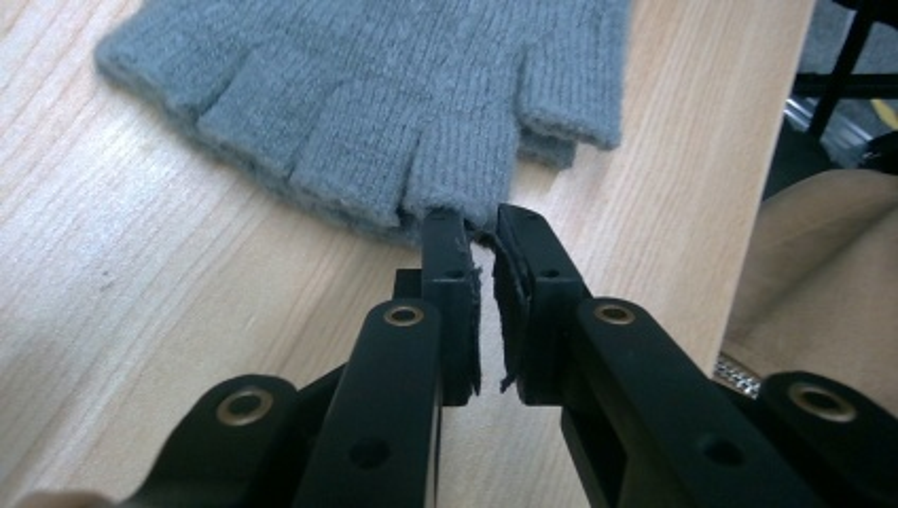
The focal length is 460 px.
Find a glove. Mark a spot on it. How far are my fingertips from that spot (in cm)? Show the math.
Where the fingertips would meet: at (469, 234), depth: about 10.8 cm
Glove: at (365, 100), depth: about 11.7 cm
Forward = object depth - fingertip depth = 11.7 - 10.8 = 0.9 cm
Right of the fingertips: about -2.6 cm
Down from the fingertips: about -3.5 cm
Straight-line distance = sqrt(forward^2 + right^2 + down^2) = sqrt(0.9^2 + (-2.6)^2 + (-3.5)^2) = 4.5 cm
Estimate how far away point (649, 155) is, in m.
0.146
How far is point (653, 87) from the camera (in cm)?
15.2
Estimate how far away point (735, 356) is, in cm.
15.4
